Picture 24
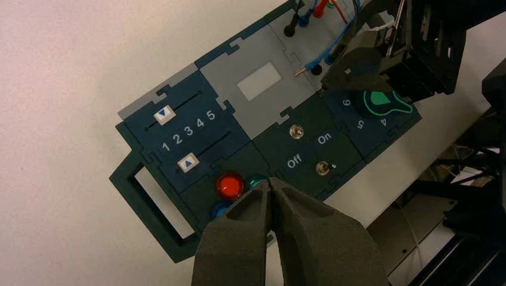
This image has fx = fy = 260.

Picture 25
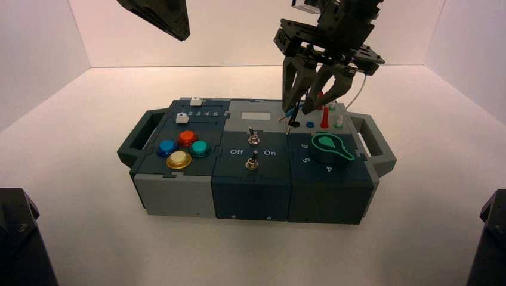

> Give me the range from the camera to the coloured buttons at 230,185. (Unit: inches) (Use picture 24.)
11.3 in.
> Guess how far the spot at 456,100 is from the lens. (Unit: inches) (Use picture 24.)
16.6 in.
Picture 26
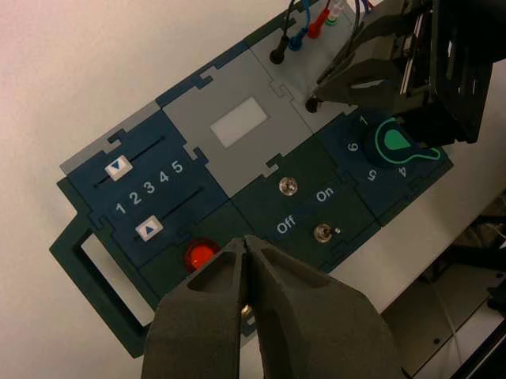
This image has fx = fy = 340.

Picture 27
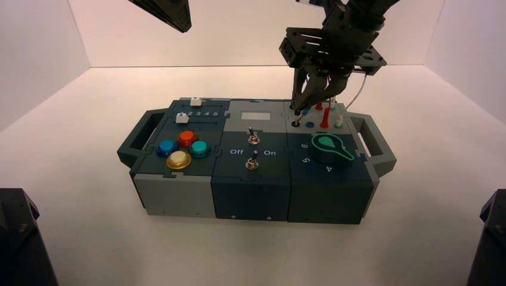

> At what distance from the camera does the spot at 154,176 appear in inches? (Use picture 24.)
It's roughly 11.1 in from the lens.
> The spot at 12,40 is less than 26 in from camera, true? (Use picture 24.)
yes
